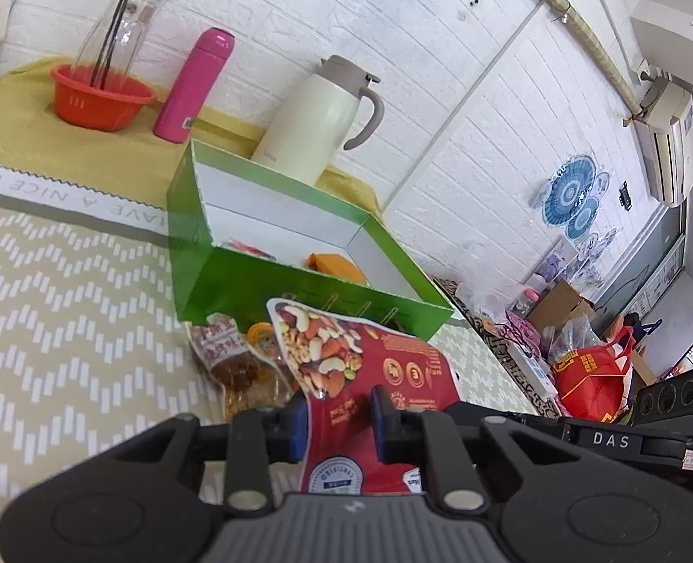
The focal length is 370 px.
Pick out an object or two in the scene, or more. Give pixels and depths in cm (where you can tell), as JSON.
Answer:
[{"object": "orange packet", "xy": [336, 267]}, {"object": "red nut pouch", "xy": [346, 365], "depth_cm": 15.0}, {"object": "green box", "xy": [296, 291]}]

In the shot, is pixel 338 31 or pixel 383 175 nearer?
pixel 338 31

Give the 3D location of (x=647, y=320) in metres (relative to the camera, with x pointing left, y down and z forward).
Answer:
(-2.964, 0.329, 2.716)

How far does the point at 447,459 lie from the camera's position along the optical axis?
2.81 inches

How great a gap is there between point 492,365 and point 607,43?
1125 mm

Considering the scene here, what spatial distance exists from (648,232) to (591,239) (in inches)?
30.65

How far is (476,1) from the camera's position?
2.016ft

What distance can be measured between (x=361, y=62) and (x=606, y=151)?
110.2 centimetres

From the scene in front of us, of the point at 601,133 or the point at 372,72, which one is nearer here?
the point at 372,72

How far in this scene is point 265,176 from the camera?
0.423 meters

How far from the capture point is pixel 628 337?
37.42 inches

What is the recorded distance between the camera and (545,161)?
40.71 inches

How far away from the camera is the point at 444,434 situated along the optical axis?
8.3 cm

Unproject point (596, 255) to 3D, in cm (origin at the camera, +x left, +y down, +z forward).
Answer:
(-131.9, -15.9, 162.1)

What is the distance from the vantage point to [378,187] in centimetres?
87.2

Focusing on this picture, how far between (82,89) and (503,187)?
107.6 cm

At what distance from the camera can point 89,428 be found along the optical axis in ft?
0.465

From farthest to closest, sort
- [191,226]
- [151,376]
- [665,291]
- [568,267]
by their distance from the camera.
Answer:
[665,291] → [568,267] → [191,226] → [151,376]
